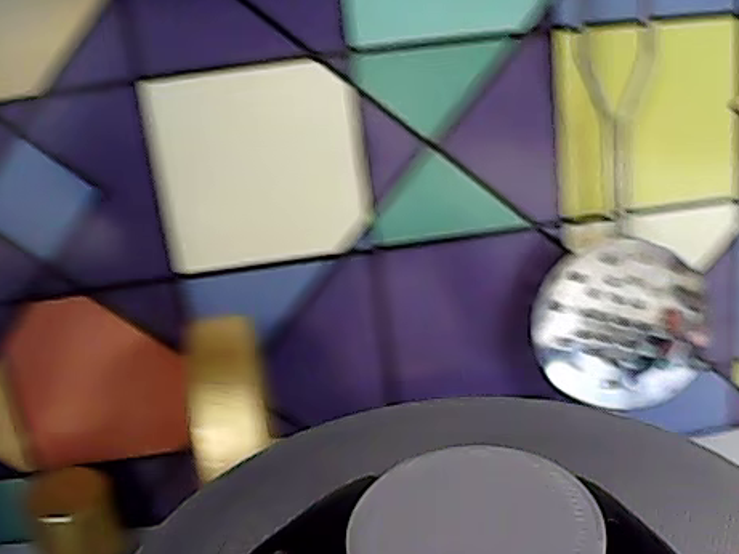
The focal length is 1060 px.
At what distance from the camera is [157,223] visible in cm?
32.1

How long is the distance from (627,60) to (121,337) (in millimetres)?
180

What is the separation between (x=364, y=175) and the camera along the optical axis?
0.32 m

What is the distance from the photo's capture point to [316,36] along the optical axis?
308mm

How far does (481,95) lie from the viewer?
318mm

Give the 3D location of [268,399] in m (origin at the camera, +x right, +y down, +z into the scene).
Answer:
(-0.033, 0.040, 0.346)

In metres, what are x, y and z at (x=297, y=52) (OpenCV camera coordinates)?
(-0.021, -0.066, 0.309)

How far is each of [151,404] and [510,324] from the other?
0.12 m

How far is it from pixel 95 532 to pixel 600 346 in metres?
0.17

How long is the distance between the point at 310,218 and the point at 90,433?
10.2 centimetres

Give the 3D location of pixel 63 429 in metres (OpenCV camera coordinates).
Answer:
(-0.100, 0.050, 0.342)

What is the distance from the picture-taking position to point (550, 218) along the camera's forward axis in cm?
33.4

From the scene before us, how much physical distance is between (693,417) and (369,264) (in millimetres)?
126

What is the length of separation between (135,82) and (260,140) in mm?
40

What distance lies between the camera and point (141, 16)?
0.988ft

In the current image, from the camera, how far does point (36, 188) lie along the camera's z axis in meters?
0.31

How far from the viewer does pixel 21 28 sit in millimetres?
299

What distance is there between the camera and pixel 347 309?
338 millimetres
